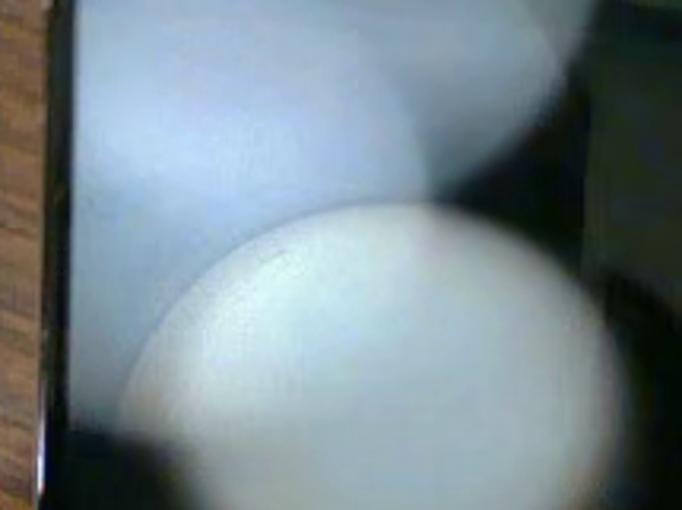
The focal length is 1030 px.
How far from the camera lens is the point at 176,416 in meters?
0.090

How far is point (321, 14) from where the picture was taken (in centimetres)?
8.9

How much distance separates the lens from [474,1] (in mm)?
88

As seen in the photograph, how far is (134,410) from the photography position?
0.091 m

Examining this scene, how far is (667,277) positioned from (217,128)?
41mm

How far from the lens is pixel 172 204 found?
0.295ft

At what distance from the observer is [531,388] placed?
88 millimetres

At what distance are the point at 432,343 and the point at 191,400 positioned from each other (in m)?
0.022

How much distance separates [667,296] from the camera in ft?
0.287

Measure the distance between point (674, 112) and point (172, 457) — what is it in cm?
5.2

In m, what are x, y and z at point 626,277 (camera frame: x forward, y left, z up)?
(0.088, -0.024, -0.002)

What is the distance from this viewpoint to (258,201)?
0.294 feet

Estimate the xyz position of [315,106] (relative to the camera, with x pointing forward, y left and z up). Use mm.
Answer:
(89, 2, 13)

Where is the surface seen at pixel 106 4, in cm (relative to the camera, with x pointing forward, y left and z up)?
(9.0, 2.0, 2.1)

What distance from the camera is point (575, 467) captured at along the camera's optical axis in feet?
0.289
